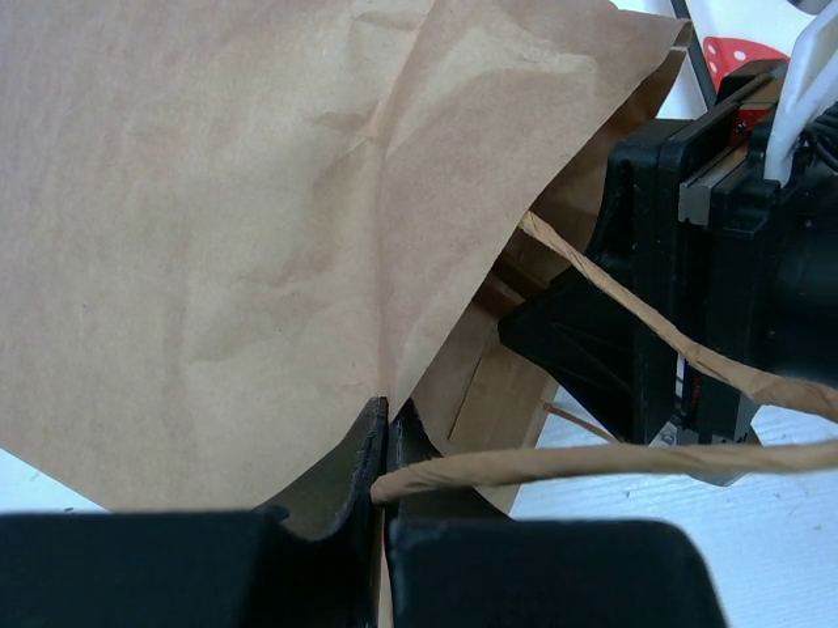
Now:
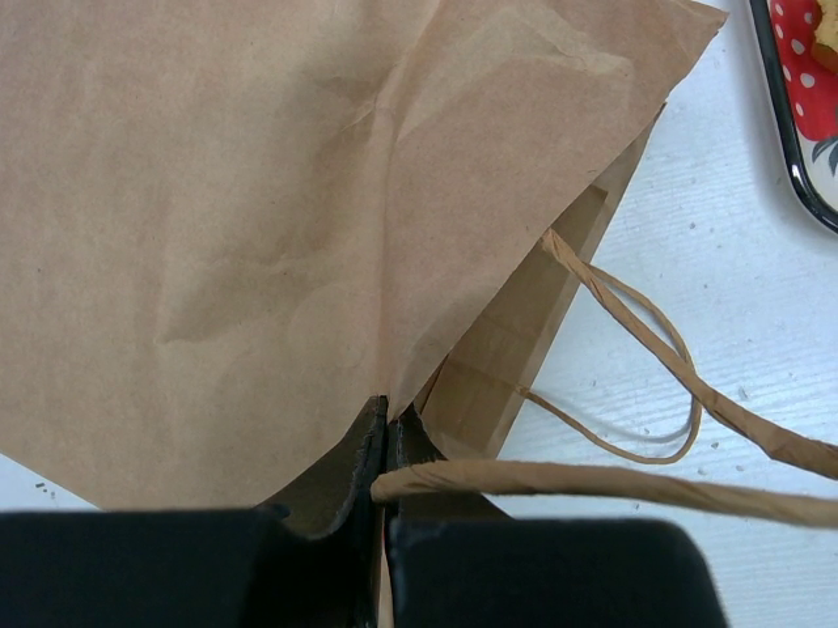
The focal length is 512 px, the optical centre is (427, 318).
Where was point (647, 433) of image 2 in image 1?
hidden
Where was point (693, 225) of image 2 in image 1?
hidden
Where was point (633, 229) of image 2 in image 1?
hidden
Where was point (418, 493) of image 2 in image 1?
on the gripper
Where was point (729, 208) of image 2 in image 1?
hidden
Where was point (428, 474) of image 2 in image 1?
on the gripper
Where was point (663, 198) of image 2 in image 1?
hidden
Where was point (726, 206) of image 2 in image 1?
hidden
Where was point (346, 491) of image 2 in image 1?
on the gripper
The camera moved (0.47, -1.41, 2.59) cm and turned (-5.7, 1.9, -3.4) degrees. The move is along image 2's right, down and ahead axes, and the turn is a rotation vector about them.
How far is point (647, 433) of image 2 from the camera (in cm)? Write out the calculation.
In image 1: hidden, so can't triangulate
Depth ≈ 26.2 cm
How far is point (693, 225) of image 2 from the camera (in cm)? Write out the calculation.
In image 1: hidden, so can't triangulate
Depth ≈ 25.5 cm
